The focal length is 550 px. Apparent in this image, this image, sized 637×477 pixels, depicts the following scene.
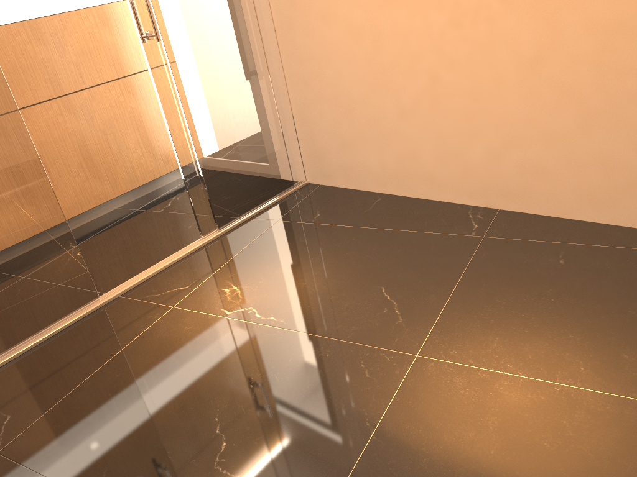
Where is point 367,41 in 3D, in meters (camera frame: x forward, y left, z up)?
(3.22, -0.29, 1.15)

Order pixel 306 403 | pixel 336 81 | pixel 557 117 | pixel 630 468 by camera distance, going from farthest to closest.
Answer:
pixel 336 81 → pixel 557 117 → pixel 306 403 → pixel 630 468

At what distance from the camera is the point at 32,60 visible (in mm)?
3697

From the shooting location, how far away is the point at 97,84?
4058 mm

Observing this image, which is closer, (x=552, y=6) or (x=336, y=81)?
(x=552, y=6)

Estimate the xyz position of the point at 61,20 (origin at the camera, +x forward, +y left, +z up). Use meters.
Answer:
(3.79, 1.77, 1.50)

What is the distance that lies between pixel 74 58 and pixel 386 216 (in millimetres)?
2484

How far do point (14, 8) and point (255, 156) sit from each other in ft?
5.95

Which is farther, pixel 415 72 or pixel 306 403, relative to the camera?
pixel 415 72

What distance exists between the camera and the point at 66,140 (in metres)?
3.95

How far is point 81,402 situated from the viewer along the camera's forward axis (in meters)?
2.30

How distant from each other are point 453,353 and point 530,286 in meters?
0.56

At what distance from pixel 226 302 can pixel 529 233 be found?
1.60m

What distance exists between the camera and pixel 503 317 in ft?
7.51

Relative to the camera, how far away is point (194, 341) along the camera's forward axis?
255 centimetres

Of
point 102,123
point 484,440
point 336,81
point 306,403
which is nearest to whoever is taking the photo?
point 484,440

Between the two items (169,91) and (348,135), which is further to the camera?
(348,135)

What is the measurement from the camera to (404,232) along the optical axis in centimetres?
312

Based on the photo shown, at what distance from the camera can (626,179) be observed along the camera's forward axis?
2.64 metres

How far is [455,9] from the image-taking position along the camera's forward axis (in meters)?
2.80

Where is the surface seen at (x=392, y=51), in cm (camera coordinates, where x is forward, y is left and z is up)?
(314, -42, 107)

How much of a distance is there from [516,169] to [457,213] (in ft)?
1.35

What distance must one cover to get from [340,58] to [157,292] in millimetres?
1776
